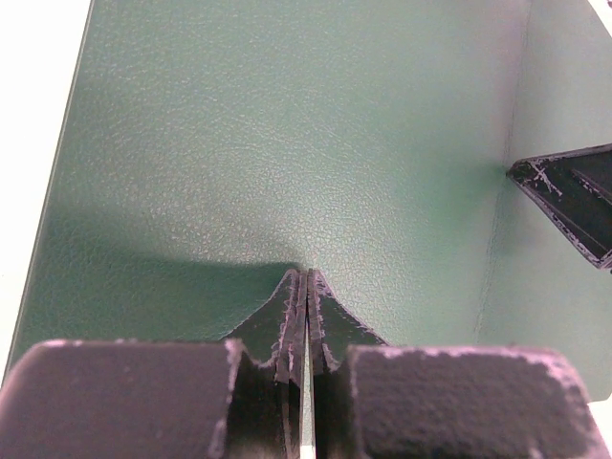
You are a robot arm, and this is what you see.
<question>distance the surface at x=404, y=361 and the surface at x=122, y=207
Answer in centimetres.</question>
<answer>Around 10.7 cm</answer>
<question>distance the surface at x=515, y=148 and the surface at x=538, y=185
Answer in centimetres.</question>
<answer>Around 3.7 cm</answer>
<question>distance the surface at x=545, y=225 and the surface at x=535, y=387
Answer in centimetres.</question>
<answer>Around 27.5 cm</answer>
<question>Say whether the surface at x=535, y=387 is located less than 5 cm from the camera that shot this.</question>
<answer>Yes</answer>
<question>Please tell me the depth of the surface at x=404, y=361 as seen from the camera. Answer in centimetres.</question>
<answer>Around 3.7 cm</answer>
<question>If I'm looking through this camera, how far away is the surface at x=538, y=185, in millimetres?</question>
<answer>Around 210 mm</answer>
